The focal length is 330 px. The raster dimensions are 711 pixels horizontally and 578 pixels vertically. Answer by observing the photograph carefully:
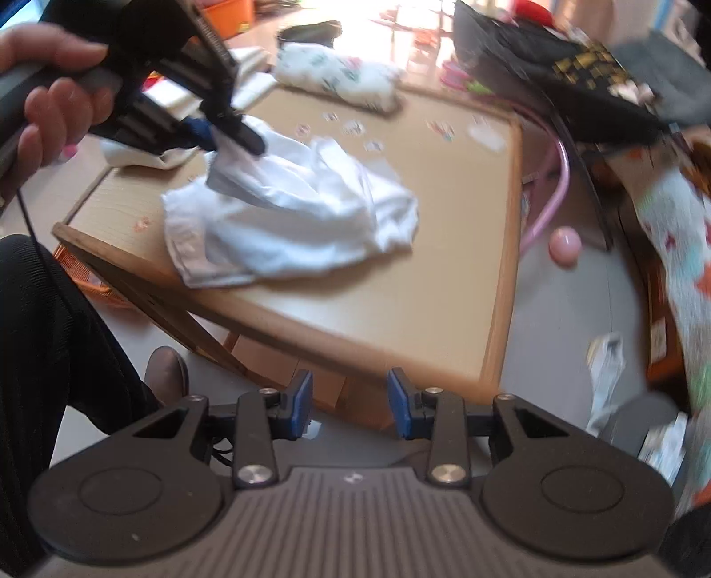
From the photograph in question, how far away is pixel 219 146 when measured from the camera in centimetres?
20.1

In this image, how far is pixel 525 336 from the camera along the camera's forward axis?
694 mm

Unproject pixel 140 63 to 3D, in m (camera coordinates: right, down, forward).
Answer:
(-0.132, -0.147, 0.135)

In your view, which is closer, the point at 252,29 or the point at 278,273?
the point at 278,273

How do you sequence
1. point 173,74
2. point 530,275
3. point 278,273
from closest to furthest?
1. point 173,74
2. point 278,273
3. point 530,275

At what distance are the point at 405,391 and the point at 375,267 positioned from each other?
16.5 cm

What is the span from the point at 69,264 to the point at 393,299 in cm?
89.5

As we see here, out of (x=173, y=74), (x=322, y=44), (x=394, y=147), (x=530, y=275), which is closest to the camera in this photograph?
(x=173, y=74)

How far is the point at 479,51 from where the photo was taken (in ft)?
1.495

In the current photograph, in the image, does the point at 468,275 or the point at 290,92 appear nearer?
the point at 468,275

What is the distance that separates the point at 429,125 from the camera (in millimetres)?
354

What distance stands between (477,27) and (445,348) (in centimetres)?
102.7

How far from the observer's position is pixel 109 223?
283 mm

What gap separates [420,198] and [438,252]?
6.2cm

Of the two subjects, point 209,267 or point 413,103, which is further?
point 413,103

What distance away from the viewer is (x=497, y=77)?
19.86 inches

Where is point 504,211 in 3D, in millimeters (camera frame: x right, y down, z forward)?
(151, -86, 295)

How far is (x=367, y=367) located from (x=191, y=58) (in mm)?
234

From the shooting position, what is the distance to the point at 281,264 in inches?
9.61

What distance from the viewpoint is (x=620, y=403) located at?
633mm

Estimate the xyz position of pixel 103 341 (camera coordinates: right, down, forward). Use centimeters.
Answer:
(-31.4, 5.4, 33.0)

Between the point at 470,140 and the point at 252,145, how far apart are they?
0.867ft

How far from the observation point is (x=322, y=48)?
0.345 metres
